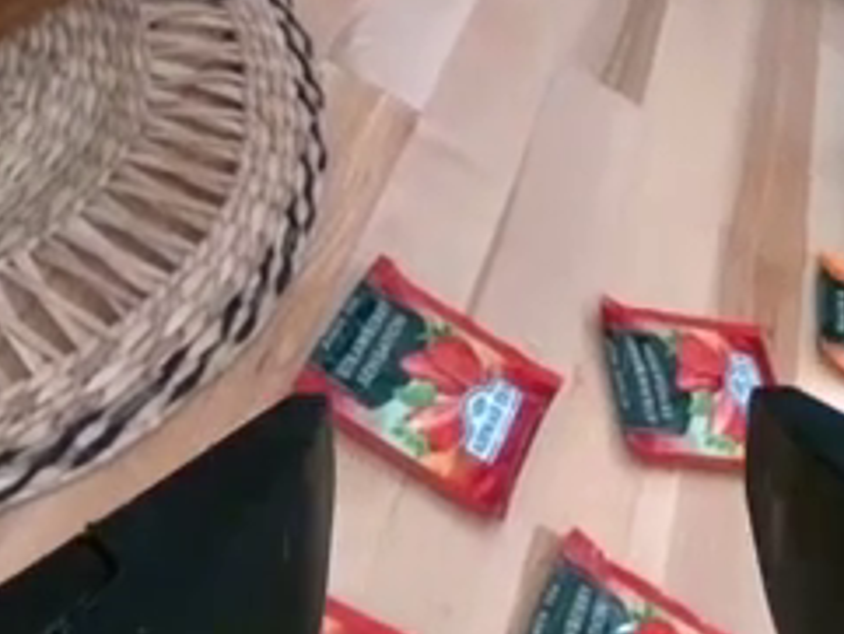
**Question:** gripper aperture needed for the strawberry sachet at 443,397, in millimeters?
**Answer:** Around 74 millimeters across.

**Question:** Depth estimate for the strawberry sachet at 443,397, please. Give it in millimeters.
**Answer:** That's 361 millimeters.

